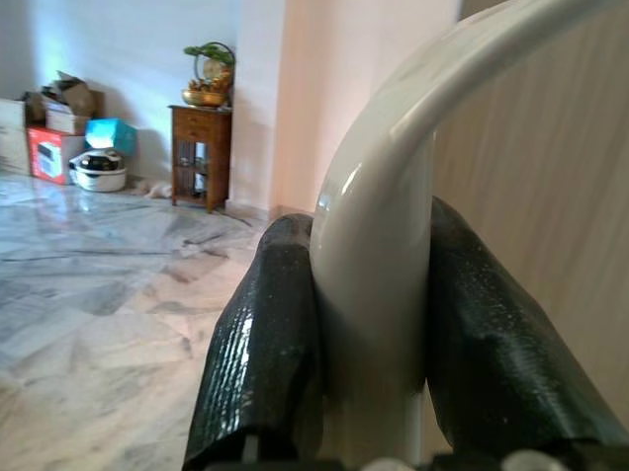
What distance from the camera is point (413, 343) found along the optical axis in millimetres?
68

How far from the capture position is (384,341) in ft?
0.218

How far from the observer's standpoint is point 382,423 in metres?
0.073

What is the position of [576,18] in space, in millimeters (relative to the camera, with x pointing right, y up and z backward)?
(61, 50, -91)

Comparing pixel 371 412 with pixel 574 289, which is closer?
pixel 371 412

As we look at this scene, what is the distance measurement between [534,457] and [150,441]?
1.114 meters

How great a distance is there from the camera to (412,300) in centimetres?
6.4

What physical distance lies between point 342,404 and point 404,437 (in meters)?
0.016

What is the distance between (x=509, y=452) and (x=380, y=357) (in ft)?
0.130

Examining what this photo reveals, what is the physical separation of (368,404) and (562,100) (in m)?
0.565

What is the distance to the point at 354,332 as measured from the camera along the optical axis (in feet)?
0.215

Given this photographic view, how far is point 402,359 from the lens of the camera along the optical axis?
2.71 inches

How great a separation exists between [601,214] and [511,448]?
547mm

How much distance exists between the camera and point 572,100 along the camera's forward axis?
498 mm

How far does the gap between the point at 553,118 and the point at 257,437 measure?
1.866ft

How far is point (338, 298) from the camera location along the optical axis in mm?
64

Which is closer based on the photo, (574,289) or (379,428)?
(379,428)

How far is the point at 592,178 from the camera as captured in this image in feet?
1.664

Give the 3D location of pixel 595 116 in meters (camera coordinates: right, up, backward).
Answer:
(0.351, 0.149, -0.493)

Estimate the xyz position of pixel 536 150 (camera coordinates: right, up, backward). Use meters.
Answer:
(0.294, 0.113, -0.524)
